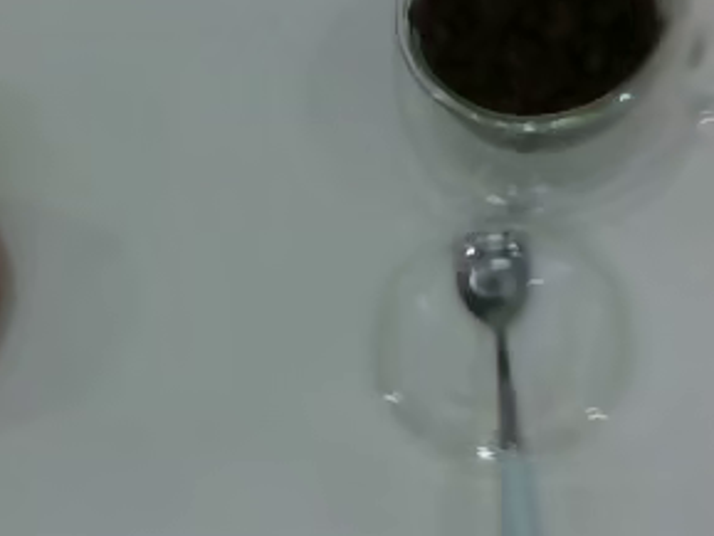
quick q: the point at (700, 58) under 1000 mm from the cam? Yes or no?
Yes.
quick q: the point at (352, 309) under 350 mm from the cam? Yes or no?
No.
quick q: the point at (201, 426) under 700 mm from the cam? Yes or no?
Yes.
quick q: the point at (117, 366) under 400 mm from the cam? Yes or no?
No.
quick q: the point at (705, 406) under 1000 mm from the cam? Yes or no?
Yes.
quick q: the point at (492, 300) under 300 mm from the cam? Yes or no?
No.
